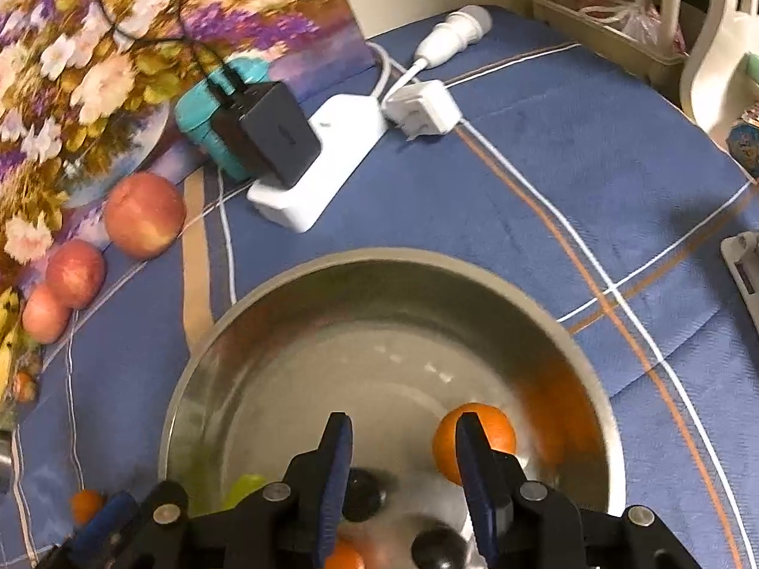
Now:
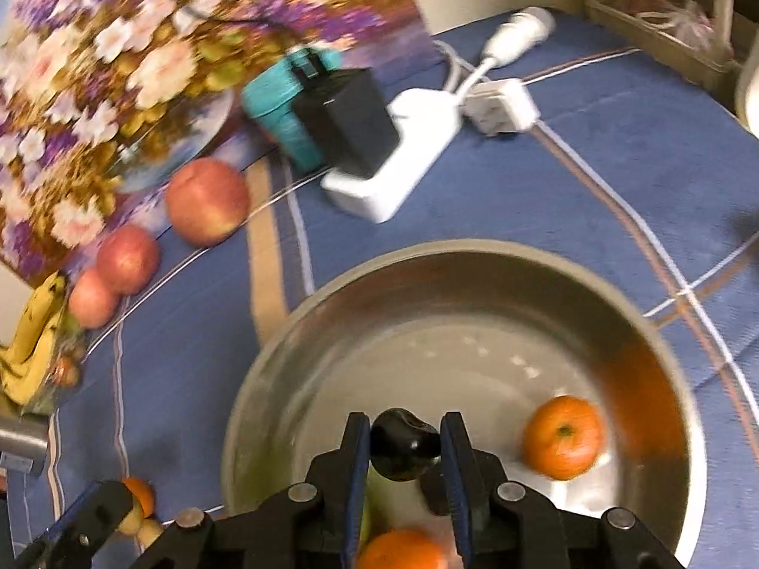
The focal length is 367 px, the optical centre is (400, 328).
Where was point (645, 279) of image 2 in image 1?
[566, 279]
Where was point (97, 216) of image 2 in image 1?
[47, 232]
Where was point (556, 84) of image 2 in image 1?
[485, 83]
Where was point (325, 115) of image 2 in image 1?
[240, 130]
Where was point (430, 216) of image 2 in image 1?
[348, 224]
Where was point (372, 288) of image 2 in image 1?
[285, 300]
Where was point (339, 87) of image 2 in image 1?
[253, 101]
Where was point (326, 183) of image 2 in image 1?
[249, 195]
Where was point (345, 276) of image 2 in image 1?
[263, 287]
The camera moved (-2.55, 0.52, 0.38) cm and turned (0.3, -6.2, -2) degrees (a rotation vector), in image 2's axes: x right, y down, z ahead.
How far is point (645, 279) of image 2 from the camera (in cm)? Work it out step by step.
Same point in image 1: (566, 279)
Lens distortion: too large to triangulate
Depth ≈ 16.7 cm
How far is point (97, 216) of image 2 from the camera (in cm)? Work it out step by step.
Same point in image 1: (47, 232)
Lens distortion: too large to triangulate
Depth ≈ 29.8 cm
